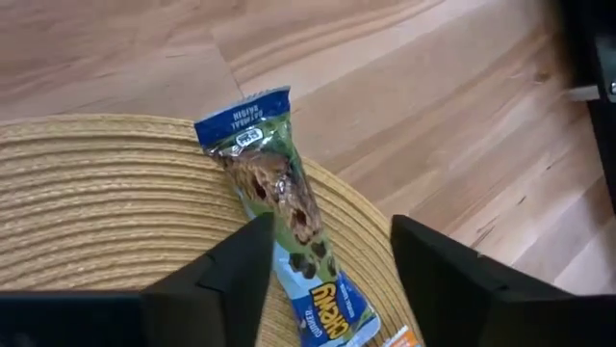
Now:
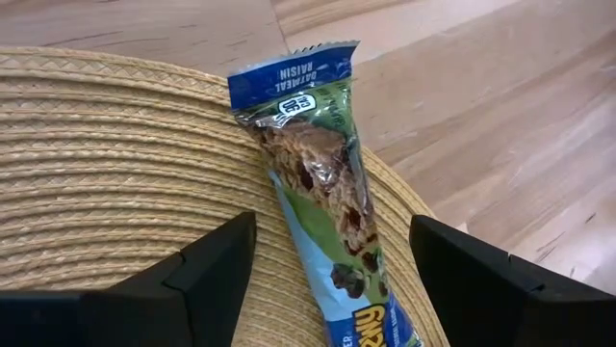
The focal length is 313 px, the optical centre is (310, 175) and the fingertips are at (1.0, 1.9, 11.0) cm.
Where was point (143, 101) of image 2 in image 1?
[134, 145]
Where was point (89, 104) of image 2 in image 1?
[95, 152]
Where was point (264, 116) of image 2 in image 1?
[225, 148]
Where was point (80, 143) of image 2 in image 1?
[90, 181]
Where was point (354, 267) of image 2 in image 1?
[306, 254]
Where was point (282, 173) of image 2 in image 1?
[243, 189]
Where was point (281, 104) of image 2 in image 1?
[237, 137]
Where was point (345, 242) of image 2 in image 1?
[295, 236]
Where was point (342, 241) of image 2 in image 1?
[293, 235]
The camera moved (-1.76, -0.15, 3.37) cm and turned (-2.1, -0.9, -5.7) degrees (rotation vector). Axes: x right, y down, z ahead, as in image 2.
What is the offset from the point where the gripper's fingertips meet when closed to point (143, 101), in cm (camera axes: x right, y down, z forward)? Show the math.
Match in image 1: (134, 145)
Lens distortion: small
Corrected for the turn = (134, 145) rotated by (2.1, 0.9, 5.7) degrees = (144, 117)
Parallax in y = 117 - 101 = 16 px
Pixels from centre = 117 - 175 = -58 px
Depth = (focal length * move down - pixels from centre * move ahead) / parallax = (313 * (-0.15) - (-58) * 3.37) / 16 = (-46.95 - (-195.46)) / 16 = 148.51 / 16 = 9.3 cm
Right of the camera = (x - centre x) * depth / focal length = (143 - 310) * 9.3 / 313 = -5.0 cm
Down from the camera = (y - centre y) * depth / focal length = (101 - 175) * 9.3 / 313 = -2.2 cm
Offset = (right, down, depth) - fingertips = (-5.0, -2.2, 9.3) - (1.0, 1.9, 11.0) = (-6.0, -4.1, -1.7) cm
Between the fingers? no
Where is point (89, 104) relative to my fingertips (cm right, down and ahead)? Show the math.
Match in image 1: (95, 152)
Lens distortion: small
Corrected for the turn = (95, 152) rotated by (2.1, 0.9, 5.7) degrees = (105, 120)
Parallax in x = 105 - 89 = 16 px
Pixels from centre = 105 - 310 = -205 px
Depth = (focal length * move right - pixels from centre * move ahead) / parallax = (313 * (-1.76) - (-205) * 3.37) / 16 = (-550.88 - (-690.85)) / 16 = 139.97 / 16 = 8.7 cm
Right of the camera = (x - centre x) * depth / focal length = (89 - 310) * 8.7 / 313 = -6.1 cm
Down from the camera = (y - centre y) * depth / focal length = (104 - 175) * 8.7 / 313 = -2.0 cm
Offset = (right, down, depth) - fingertips = (-6.1, -2.0, 8.7) - (1.0, 1.9, 11.0) = (-7.1, -3.9, -2.3) cm
Between the fingers? no
